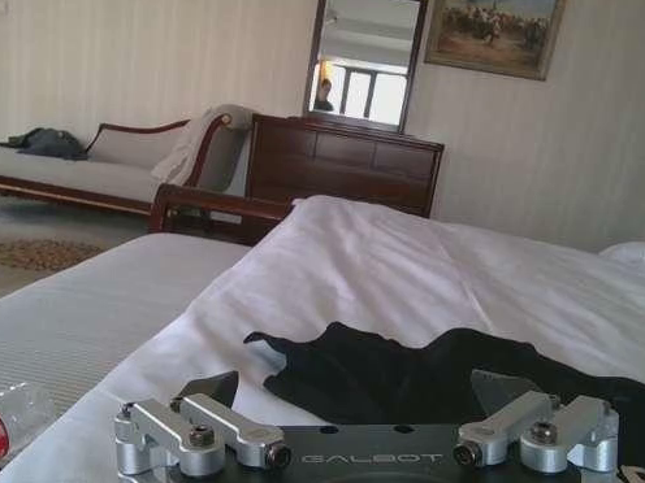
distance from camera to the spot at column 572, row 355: 0.66 meters
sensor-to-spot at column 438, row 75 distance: 3.46 meters
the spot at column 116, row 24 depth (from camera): 3.59 meters
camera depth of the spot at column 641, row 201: 3.46 meters
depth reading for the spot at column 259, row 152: 3.19 meters
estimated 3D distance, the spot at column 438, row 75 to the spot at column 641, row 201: 1.63 meters
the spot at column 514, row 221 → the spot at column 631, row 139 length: 0.91 meters
